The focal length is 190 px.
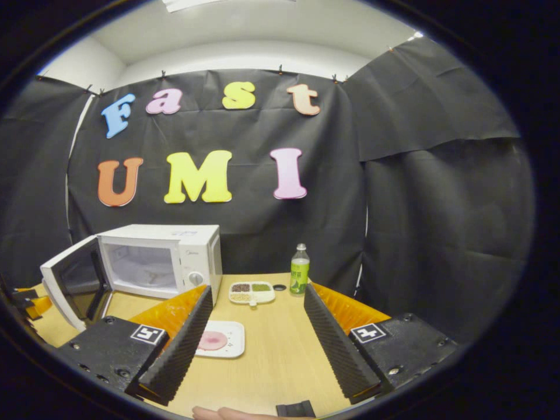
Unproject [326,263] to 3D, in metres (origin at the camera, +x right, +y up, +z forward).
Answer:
(0.251, -0.309, 0.916)

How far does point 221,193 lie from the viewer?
2.723ft

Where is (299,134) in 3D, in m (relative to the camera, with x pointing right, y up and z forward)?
(0.113, 0.443, 0.901)

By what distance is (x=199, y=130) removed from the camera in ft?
2.625

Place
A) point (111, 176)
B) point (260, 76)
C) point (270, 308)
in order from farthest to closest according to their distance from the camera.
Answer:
point (260, 76), point (111, 176), point (270, 308)

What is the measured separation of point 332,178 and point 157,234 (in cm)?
82.7

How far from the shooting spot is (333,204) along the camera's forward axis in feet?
3.025

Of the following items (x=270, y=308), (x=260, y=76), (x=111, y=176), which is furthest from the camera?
(x=260, y=76)

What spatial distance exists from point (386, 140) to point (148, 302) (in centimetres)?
121.0

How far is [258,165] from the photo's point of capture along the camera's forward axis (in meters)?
0.861

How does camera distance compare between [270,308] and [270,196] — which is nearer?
[270,308]

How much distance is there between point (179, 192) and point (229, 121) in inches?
18.88

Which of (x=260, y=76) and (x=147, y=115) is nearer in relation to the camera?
(x=147, y=115)

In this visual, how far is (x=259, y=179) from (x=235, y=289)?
555 mm

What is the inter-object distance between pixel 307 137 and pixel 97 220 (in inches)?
48.42

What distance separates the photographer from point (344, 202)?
0.922 m

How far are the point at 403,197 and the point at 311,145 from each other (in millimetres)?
526

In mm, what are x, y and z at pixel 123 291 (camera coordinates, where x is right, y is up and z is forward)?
(-536, -332, 424)

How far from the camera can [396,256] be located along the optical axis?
0.695 metres

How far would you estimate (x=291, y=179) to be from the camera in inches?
34.80

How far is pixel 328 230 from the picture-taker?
91.6cm

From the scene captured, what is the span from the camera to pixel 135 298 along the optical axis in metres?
0.417

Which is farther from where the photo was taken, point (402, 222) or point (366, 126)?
point (366, 126)
